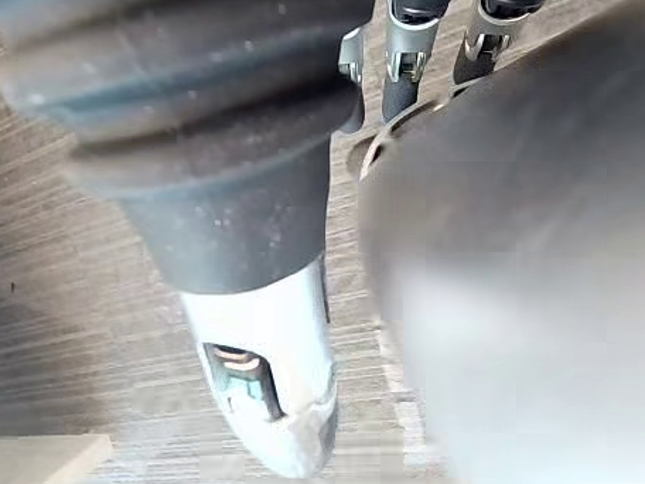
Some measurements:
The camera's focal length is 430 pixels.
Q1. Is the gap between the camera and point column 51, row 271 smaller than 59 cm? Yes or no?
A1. no

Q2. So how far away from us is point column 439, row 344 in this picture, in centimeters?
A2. 6.6 cm from the camera.

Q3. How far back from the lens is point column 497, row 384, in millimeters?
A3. Approximately 61 mm.

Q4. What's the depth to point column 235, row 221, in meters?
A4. Estimated at 0.049 m.

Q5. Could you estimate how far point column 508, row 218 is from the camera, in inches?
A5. About 2.5 in.

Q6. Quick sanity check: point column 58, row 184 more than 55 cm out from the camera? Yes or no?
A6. yes

